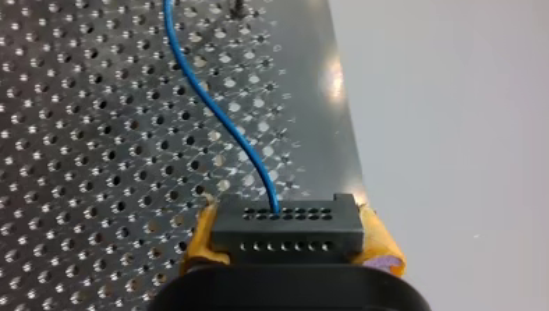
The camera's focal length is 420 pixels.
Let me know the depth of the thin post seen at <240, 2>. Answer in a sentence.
The camera depth at the thin post seen at <240, 2> is 333 millimeters.
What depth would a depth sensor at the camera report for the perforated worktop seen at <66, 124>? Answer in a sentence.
Relative to the camera, the perforated worktop seen at <66, 124> sits at a depth of 325 millimeters.
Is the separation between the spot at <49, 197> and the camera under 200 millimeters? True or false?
false
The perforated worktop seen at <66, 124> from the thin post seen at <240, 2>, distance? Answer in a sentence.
The vector from the perforated worktop seen at <66, 124> to the thin post seen at <240, 2> has a length of 164 millimeters.
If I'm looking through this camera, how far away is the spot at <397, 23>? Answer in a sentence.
Measured from the camera, the spot at <397, 23> is 355 millimeters away.
